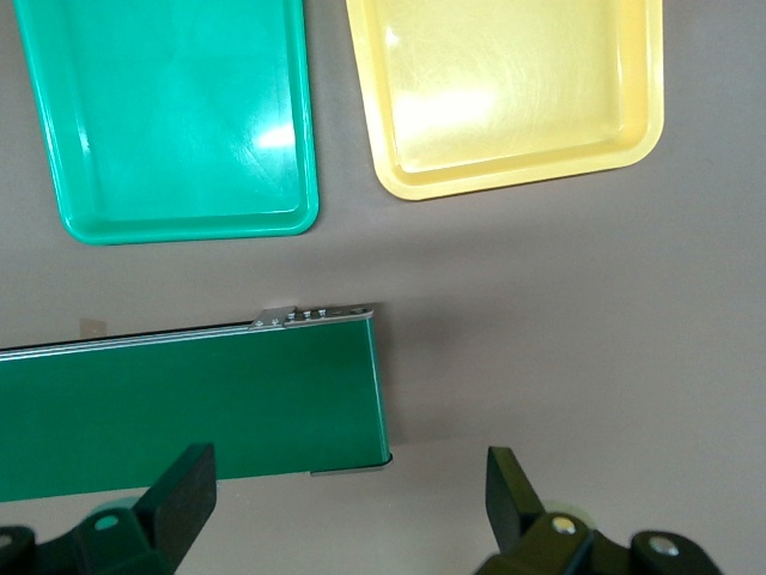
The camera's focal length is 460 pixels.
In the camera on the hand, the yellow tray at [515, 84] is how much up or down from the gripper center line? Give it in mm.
Up by 220 millimeters.

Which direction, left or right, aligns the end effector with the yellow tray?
Right.

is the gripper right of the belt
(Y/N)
Y.

